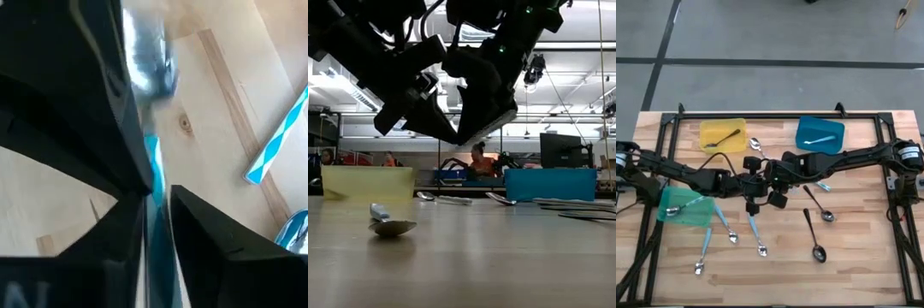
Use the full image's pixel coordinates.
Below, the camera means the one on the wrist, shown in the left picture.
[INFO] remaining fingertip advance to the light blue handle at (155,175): 6 millimetres
